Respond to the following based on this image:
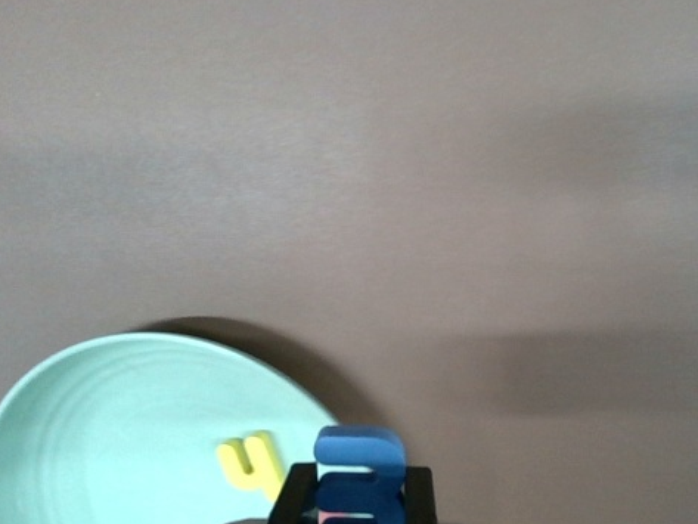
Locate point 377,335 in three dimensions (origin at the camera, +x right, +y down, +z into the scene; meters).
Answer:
(0.013, 0.032, 0.248)

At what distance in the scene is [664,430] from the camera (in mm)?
228

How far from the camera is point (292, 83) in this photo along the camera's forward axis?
0.783 ft

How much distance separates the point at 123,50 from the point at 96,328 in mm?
125

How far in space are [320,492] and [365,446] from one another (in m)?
0.018

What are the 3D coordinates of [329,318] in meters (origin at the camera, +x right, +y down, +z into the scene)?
(-0.008, 0.025, 0.252)

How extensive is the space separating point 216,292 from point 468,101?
136mm

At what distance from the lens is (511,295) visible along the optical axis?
0.765 ft

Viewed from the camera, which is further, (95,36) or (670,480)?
(95,36)

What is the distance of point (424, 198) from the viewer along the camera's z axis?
235 millimetres

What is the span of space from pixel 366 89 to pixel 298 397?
12.6cm

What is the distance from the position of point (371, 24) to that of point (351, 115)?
35mm

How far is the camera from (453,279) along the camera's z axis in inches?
9.34

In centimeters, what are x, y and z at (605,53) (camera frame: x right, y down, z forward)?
(9.6, -7.8, 21.1)

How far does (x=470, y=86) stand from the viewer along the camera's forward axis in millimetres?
224

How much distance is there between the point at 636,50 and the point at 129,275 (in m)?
0.231

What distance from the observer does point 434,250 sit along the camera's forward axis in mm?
237

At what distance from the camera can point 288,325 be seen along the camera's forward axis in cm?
25.6

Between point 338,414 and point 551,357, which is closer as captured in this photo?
point 551,357

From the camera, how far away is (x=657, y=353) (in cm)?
22.4
